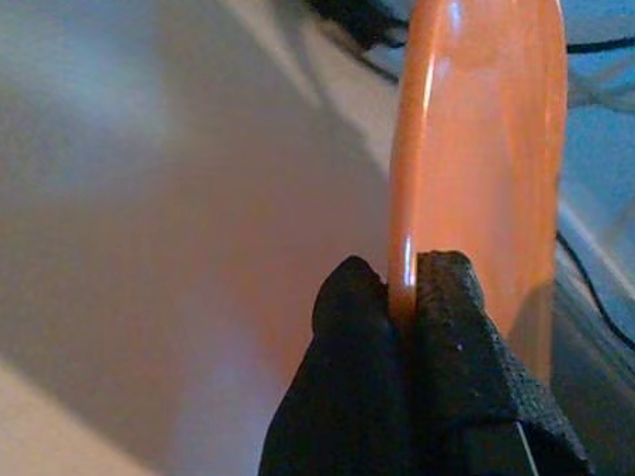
In the depth comparison of the surface at (x=552, y=406) and the surface at (x=583, y=235), the closer one is the surface at (x=552, y=406).
The surface at (x=499, y=357) and the surface at (x=583, y=235) sit about 45.3 cm from each other.
From the lens, the surface at (x=101, y=303) is about 14.9 cm away.
From the viewpoint of this photo, the surface at (x=448, y=371) is 6.7 cm away.
The distance from the surface at (x=552, y=406) to the surface at (x=318, y=333) is 3.1 cm.
The distance from the camera to the surface at (x=499, y=357) is 6.8 cm.
The actual distance between the surface at (x=394, y=346) and the surface at (x=101, y=303) is close to 10.1 cm.
